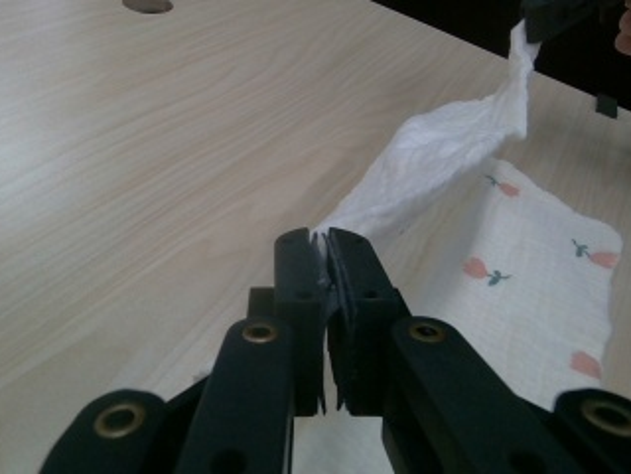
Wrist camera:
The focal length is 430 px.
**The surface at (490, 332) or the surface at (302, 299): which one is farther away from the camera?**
surface at (490, 332)

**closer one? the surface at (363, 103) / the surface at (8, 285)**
surface at (8, 285)

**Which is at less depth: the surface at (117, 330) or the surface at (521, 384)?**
surface at (117, 330)

